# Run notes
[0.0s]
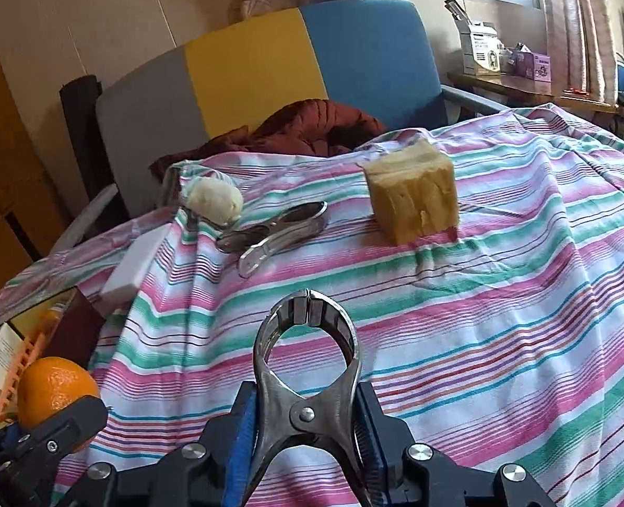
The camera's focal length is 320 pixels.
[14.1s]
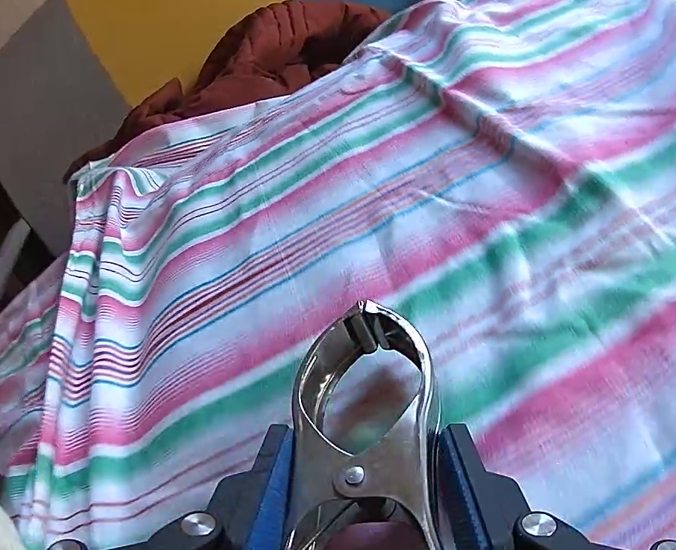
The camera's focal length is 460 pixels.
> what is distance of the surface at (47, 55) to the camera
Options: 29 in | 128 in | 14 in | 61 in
29 in
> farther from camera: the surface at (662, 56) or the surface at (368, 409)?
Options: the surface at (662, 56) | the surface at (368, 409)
the surface at (662, 56)
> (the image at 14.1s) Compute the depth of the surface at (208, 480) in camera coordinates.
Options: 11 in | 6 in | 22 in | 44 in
6 in
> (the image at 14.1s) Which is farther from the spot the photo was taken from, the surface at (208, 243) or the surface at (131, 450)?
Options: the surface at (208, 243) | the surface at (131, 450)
the surface at (208, 243)
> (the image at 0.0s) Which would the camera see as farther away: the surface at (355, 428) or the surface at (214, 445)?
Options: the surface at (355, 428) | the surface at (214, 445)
the surface at (355, 428)
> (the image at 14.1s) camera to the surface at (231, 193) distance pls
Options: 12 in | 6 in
12 in
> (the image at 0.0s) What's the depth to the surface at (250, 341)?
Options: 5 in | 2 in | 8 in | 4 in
8 in
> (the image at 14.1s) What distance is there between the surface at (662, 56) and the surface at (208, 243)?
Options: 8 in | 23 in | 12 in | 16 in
12 in
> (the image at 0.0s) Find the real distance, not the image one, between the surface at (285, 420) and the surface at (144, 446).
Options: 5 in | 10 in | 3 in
5 in
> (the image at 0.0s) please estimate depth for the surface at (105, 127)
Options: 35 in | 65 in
35 in
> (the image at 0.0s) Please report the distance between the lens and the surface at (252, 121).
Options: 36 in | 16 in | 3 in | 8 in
36 in
